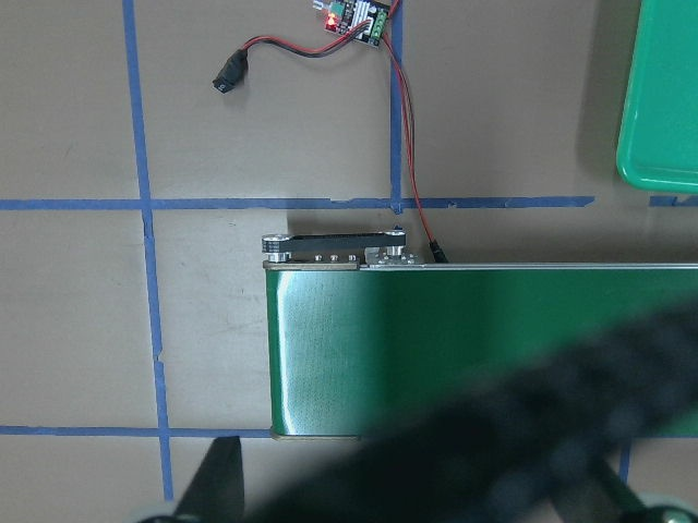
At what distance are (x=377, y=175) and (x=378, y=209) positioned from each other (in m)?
0.032

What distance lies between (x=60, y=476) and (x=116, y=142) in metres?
0.369

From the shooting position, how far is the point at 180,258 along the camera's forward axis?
49.9 centimetres

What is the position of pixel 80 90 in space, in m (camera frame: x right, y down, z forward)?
(-0.256, -0.159, 0.470)

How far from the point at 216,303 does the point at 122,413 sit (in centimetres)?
16.2

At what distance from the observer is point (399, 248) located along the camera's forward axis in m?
0.458

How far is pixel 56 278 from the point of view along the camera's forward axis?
506 mm

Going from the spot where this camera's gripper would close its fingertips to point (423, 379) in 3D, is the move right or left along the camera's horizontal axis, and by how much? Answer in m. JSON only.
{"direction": "right", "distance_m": 0.049}

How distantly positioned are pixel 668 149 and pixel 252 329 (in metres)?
0.432

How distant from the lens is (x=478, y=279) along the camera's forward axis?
1.385 ft

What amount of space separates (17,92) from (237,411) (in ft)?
1.232

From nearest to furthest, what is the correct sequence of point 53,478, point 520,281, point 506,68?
point 520,281 → point 506,68 → point 53,478

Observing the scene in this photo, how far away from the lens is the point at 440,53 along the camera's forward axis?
457 mm

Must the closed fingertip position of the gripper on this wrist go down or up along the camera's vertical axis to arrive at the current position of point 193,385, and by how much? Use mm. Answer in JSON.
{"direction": "down", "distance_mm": 71}

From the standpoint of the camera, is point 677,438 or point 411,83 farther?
point 677,438

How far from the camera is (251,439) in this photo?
1.754 ft

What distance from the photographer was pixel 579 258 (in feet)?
1.606

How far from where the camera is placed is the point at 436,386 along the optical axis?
44.0cm

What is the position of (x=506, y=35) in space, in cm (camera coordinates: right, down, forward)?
(13.7, -20.2, 45.2)

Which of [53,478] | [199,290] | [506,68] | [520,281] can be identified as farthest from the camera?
[53,478]

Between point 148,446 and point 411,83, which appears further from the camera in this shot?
point 148,446

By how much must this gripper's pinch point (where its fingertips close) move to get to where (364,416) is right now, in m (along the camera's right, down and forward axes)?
(-0.002, 0.080, 0.285)

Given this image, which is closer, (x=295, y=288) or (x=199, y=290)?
(x=295, y=288)

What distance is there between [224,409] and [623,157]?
0.456m

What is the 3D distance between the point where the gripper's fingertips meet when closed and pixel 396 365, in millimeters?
280

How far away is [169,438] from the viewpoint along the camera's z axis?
536mm

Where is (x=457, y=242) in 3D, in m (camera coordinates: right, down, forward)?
(0.100, -0.018, 0.489)
